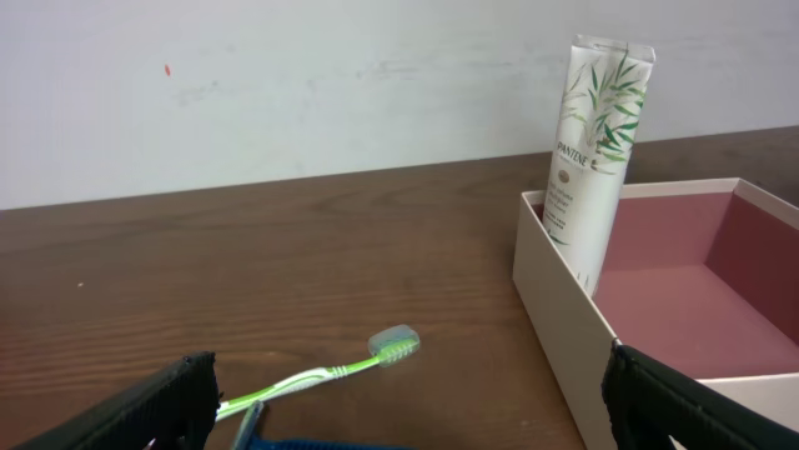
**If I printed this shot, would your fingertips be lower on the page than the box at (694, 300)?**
Yes

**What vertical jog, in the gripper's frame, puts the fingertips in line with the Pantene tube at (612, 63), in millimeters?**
up 54

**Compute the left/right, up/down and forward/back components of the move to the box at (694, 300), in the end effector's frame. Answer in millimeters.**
right 254 / down 140 / forward 216

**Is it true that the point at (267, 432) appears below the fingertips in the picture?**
Yes

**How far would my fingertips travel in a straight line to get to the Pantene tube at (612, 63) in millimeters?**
235

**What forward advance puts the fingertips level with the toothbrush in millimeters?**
171

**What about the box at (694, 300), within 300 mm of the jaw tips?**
No

